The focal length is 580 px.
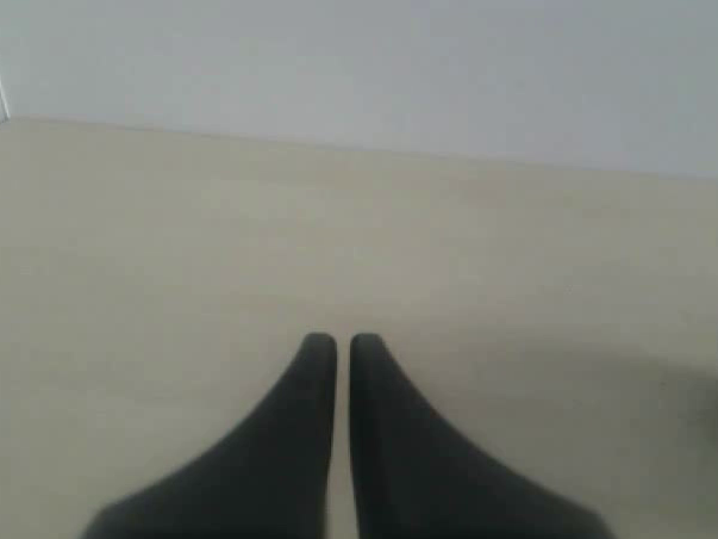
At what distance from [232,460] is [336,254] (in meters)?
0.42

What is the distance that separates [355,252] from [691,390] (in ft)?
0.84

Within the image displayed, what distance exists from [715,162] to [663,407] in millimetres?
391

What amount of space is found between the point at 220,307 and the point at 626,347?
28.7cm

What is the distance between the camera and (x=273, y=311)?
419mm

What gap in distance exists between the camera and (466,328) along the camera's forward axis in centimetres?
42.1

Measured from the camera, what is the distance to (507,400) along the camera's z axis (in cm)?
36.7

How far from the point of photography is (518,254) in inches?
20.04

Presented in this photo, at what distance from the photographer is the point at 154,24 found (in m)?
0.61

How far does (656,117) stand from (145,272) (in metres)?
0.53

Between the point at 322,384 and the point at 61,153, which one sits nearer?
the point at 322,384

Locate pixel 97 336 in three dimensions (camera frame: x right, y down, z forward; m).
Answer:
(-0.171, 0.044, 0.385)

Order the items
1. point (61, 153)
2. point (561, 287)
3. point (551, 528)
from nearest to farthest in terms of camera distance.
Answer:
point (551, 528), point (561, 287), point (61, 153)

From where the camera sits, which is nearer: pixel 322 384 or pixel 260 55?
pixel 322 384

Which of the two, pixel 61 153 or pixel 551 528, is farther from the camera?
pixel 61 153

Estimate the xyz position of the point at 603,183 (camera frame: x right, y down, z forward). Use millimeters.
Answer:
(268, -95, 647)

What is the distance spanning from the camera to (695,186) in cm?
65.7

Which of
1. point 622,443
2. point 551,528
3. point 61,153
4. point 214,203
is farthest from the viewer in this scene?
point 61,153

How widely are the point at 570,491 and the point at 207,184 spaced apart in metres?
0.41

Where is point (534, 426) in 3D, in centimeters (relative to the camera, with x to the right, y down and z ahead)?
(10.2, 9.1, 35.2)

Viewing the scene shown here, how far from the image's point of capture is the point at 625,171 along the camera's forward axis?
2.165 feet

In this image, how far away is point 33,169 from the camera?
0.57 metres

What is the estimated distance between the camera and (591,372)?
0.39 meters
